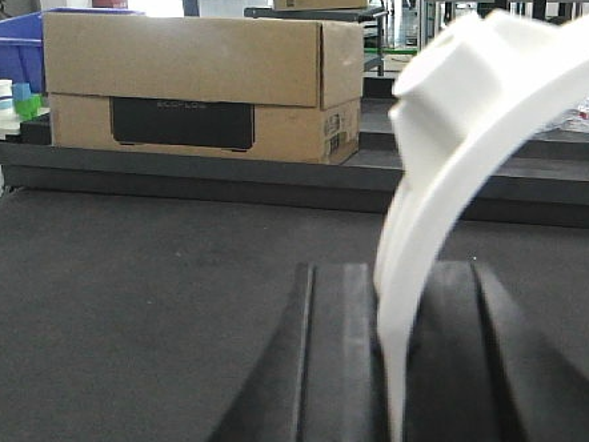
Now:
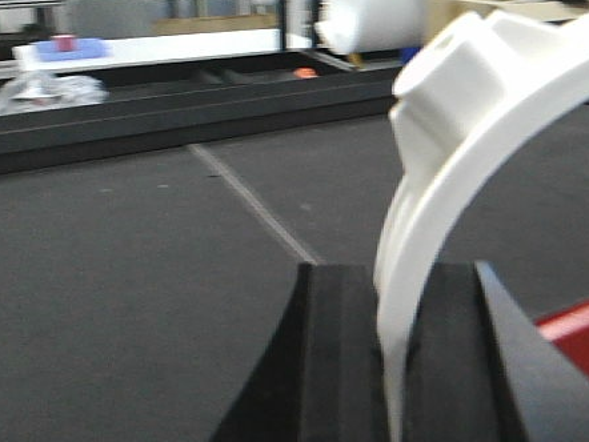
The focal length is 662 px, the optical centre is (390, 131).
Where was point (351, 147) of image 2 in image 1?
hidden
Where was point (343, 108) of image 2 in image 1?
hidden
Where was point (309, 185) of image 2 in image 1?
hidden
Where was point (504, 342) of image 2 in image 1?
on the gripper
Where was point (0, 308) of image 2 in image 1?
[90, 358]
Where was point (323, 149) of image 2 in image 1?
hidden
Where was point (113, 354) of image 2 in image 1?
out of view
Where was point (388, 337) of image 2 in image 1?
moved
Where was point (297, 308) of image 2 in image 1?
on the gripper
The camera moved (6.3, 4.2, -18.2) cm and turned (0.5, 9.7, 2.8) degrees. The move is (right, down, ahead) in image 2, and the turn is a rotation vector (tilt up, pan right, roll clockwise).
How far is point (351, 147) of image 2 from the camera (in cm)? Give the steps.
Match in image 1: hidden, so can't triangulate
Depth ≈ 137.1 cm
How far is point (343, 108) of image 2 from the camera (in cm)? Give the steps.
Match in image 1: hidden, so can't triangulate
Depth ≈ 156.1 cm
